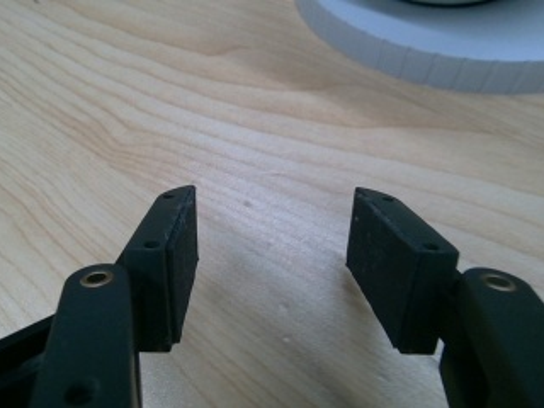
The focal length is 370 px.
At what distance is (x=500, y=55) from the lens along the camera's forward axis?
0.14 meters

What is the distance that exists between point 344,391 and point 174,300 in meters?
0.06

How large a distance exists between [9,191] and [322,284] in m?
0.12

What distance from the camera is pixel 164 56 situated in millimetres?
173

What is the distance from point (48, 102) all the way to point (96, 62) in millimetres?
31

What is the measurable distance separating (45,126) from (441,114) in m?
0.16

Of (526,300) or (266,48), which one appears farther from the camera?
(266,48)

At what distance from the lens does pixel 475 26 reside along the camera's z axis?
15.1 cm

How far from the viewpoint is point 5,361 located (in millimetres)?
60

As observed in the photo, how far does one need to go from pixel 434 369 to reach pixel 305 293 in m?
0.04

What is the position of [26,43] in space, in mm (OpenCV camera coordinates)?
(-131, -86, 186)

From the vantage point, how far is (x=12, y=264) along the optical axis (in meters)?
0.12

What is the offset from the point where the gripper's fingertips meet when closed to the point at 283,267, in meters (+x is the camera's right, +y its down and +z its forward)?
(0.003, 0.013, 0.004)

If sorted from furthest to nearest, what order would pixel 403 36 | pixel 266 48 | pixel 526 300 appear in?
pixel 266 48 → pixel 403 36 → pixel 526 300

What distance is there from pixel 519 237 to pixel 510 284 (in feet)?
0.20

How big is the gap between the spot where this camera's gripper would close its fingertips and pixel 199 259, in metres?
0.03

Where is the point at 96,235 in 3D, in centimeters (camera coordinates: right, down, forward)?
(-6.2, 1.1, 12.5)

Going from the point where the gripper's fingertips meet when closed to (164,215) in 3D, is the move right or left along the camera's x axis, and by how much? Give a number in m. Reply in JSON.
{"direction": "left", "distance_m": 0.025}

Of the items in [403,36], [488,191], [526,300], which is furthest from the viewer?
[403,36]

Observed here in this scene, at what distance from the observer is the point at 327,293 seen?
11.2 cm

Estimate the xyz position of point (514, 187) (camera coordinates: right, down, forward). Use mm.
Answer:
(80, -5, 128)

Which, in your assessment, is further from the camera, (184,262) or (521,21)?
(521,21)

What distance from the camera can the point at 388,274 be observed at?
3.20 inches

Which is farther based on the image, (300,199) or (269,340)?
(300,199)

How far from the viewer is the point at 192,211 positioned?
9.5 centimetres

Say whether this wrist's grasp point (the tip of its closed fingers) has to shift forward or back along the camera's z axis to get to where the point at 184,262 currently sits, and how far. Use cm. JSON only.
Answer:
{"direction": "back", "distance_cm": 3.1}

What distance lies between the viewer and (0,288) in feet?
0.38
